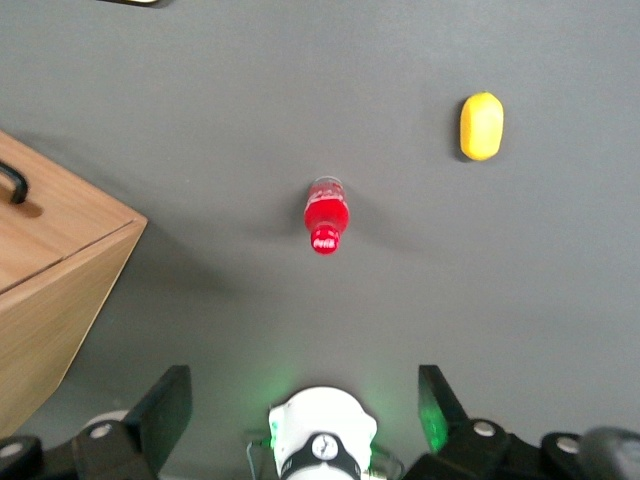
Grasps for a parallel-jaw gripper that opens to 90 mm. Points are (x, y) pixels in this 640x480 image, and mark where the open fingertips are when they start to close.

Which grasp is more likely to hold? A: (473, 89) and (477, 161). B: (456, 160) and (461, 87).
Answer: A

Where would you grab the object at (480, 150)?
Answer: [[474, 161], [483, 88]]

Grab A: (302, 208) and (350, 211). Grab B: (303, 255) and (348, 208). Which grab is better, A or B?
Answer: B

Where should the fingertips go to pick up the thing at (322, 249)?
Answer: [[302, 231], [349, 232]]

